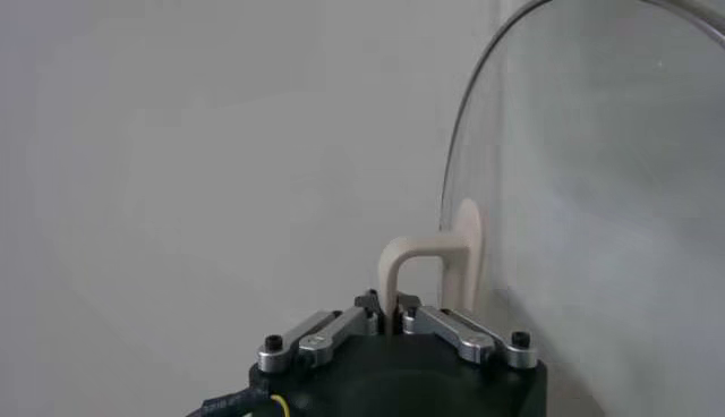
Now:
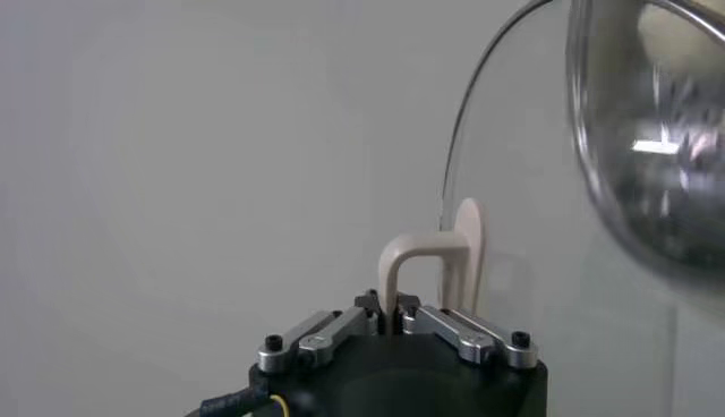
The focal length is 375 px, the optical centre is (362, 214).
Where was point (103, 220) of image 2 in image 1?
out of view
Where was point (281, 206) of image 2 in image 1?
[44, 57]
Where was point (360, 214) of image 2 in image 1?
[146, 65]
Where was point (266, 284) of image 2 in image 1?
[42, 163]
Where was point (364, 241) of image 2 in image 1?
[155, 100]
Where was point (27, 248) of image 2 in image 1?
out of view
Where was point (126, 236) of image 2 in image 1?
out of view
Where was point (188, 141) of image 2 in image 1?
out of view
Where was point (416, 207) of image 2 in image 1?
[210, 55]
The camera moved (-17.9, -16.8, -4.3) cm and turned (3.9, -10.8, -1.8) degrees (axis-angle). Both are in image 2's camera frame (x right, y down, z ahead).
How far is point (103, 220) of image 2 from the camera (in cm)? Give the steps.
In image 1: out of view, so can't triangulate
Depth by eye ~ 68.5 cm
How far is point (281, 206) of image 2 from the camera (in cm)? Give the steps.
In image 1: (44, 57)
Lens distortion: small
Without the rotation = (44, 57) rotated by (-3.9, 10.8, 1.8) degrees = (159, 96)
Shift in x = 159 - 281 = -122 px
Pixels from centre = 159 - 362 = -203 px
Depth = (focal length * move right - pixels from centre * move ahead) / shift = (375 * (-17.9) - (-203) * (-4.3)) / (-122) = (-6712.5 - 872.9) / (-122) = -7585.4 / (-122) = 62.2 cm
